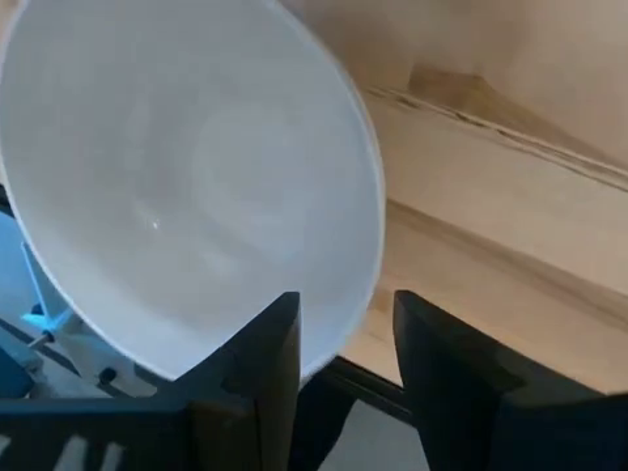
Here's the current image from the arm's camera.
### You're trying to reach the white bowl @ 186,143. Move left or right?
Going by the photo, left.

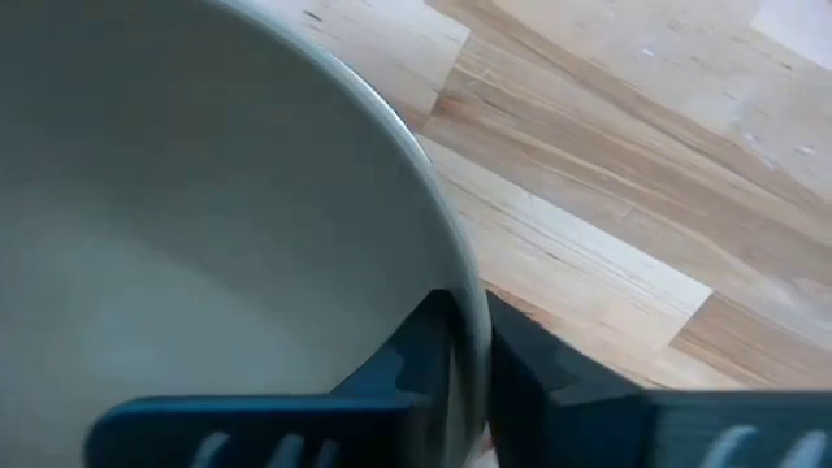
### You're trying to reach the grey bowl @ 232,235. Move left or right?
Going by the photo, left.

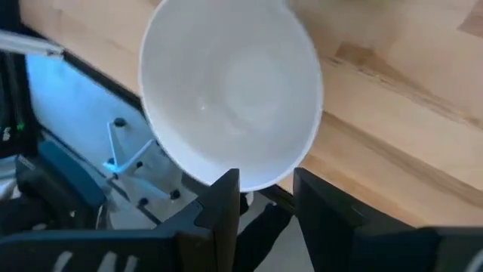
### You're trying to reach the white bowl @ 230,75. Move left or right?
Going by the photo, left.

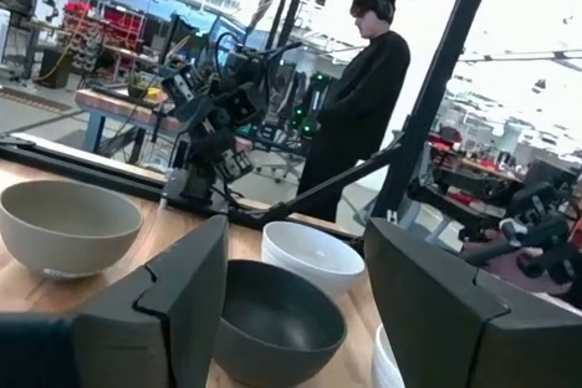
### You're trying to reach the white bowl @ 332,274. Move left or right?
Going by the photo, right.

